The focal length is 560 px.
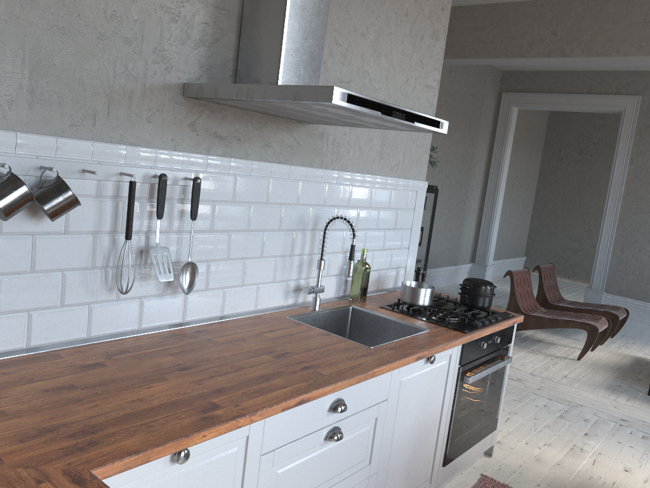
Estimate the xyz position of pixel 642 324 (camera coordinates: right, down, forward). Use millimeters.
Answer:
(3877, 1063, 7445)

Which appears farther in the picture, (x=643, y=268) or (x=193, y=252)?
(x=643, y=268)

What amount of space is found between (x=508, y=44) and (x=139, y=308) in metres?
4.62

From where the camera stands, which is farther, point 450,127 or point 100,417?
point 450,127

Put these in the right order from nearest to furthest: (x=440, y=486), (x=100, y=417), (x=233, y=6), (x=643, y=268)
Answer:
(x=100, y=417), (x=233, y=6), (x=440, y=486), (x=643, y=268)

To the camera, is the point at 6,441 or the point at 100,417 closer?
the point at 6,441

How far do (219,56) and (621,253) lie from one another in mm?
6988

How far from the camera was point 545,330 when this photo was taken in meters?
6.41

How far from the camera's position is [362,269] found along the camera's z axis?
9.48ft

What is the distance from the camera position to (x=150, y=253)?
194 cm

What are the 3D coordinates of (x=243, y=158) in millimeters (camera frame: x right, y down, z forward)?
(-440, -355, 2339)

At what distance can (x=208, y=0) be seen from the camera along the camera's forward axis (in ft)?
6.78

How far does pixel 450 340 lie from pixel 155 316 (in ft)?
4.02

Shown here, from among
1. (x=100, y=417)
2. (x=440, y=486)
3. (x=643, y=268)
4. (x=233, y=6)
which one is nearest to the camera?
(x=100, y=417)

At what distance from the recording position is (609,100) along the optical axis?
25.2ft

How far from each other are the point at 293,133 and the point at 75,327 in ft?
4.01

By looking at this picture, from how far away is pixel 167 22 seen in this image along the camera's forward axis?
6.42 ft

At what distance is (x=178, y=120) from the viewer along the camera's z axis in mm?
2061

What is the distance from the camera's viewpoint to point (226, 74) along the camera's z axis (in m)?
2.19

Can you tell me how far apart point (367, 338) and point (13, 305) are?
1.58 meters

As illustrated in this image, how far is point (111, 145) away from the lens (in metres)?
1.83

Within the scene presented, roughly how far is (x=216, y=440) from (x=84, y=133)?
105cm

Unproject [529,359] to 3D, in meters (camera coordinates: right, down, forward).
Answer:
(1.67, 1.08, 5.22)
